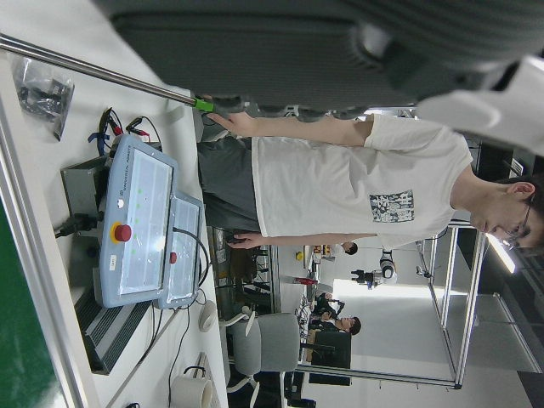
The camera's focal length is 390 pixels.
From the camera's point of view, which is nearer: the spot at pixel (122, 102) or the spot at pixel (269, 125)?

The spot at pixel (122, 102).

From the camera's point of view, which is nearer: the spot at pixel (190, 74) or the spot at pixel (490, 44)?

The spot at pixel (490, 44).

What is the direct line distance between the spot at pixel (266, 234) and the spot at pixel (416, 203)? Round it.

About 43 centimetres.

